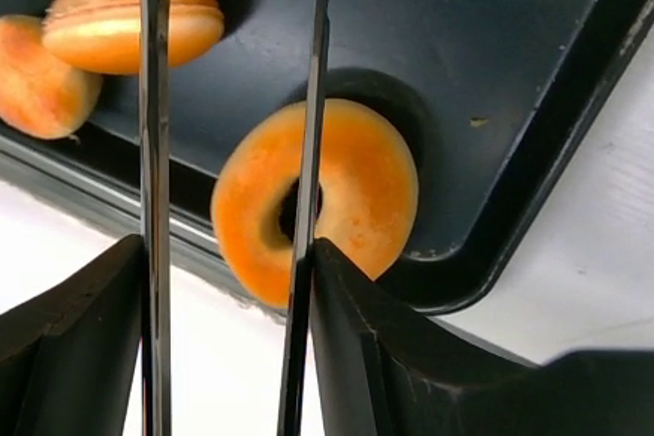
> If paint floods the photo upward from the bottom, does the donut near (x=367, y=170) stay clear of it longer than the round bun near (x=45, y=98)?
no
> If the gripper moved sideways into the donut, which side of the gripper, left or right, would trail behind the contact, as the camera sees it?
left
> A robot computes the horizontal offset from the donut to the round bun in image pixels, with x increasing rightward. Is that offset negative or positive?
negative
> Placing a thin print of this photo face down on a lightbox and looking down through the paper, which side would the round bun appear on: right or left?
right
